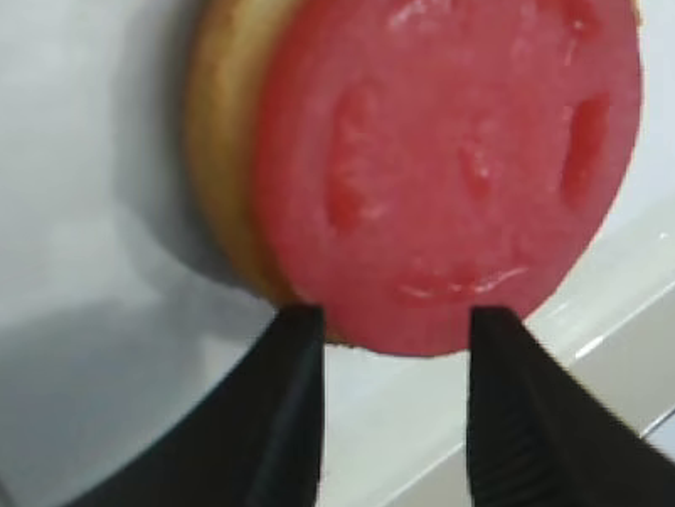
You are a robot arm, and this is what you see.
> What's the 3D distance point (x=356, y=329) to point (x=73, y=192)?
5.1 cm
> So how far away from us is point (x=73, y=192) in this picture?
13.1 cm
> Distance of point (x=520, y=310) from camera < 10 cm? Return a boolean.
False
> Which of these two is further from the camera: point (x=356, y=329), point (x=292, y=135)?
Point (x=356, y=329)
> Which one's further back, point (x=445, y=388) or point (x=122, y=307)?
Point (x=445, y=388)
> Distance from point (x=445, y=388) to point (x=122, y=307)?
8.9 cm
